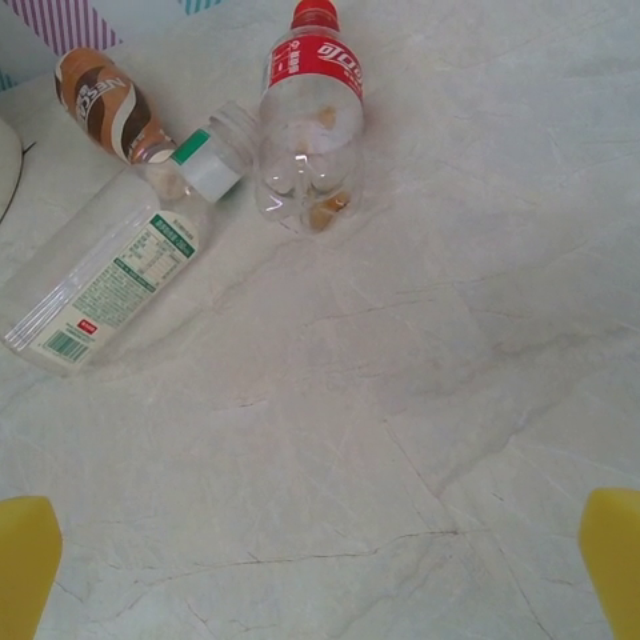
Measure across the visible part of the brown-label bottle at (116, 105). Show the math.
Real size ≈ 5.2 cm
Endpoints: (86, 132), (137, 87)
Size in pixels = √((137 - 86)² + (132 - 87)²) = 68 px
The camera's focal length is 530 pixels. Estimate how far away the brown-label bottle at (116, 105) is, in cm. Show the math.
Distance from the camera = focal length × real size / size in pixels = 530 × 5.2 / 68 = 40.5 cm
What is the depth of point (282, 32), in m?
0.413
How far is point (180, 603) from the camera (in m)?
0.262
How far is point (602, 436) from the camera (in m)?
0.209
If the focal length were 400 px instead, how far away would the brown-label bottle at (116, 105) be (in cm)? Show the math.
Distance from the camera = focal length × real size / size in pixels = 400 × 5.2 / 68 = 30.6 cm
